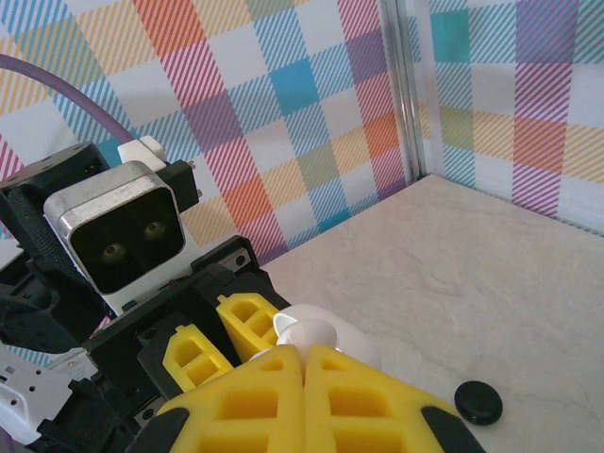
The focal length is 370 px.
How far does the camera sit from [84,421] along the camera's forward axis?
0.409m

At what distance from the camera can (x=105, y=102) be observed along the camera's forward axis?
591 mm

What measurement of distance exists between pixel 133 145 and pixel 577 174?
0.661 meters

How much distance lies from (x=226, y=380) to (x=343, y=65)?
772 mm

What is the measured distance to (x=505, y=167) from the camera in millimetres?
696

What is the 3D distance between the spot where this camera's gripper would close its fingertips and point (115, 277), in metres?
0.095

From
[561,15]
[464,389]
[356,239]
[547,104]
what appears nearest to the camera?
[464,389]

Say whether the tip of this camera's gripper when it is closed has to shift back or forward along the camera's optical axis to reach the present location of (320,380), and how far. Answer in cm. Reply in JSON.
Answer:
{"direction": "back", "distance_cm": 2.1}

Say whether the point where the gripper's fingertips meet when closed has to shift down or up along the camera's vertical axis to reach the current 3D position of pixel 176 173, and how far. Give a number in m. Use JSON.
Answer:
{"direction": "up", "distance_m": 0.059}

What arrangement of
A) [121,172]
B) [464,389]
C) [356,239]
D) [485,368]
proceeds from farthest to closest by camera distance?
[356,239]
[485,368]
[464,389]
[121,172]

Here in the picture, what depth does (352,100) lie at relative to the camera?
0.787 m

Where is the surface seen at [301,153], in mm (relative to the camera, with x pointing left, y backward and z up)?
(-8, -781, 157)

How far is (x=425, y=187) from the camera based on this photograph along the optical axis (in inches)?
33.00

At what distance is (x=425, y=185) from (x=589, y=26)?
0.410 m

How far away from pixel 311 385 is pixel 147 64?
0.651 meters

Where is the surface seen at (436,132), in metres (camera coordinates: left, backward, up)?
(-0.308, -0.818, 0.211)

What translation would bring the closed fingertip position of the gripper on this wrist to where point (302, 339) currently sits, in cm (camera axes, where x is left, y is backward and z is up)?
(0.0, -0.1, 0.7)

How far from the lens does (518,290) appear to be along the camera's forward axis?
21.17 inches

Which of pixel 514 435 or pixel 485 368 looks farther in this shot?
pixel 485 368

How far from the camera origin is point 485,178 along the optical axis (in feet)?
2.468

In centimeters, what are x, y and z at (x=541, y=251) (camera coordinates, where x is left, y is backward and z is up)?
(-38.7, -58.4, -3.8)

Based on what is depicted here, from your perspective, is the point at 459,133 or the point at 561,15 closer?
the point at 561,15

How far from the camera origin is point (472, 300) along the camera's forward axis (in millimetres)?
545

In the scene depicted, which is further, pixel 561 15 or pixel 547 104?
pixel 547 104

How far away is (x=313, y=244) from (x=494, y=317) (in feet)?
1.217

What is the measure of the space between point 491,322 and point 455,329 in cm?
4.9

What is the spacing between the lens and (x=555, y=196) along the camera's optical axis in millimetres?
631
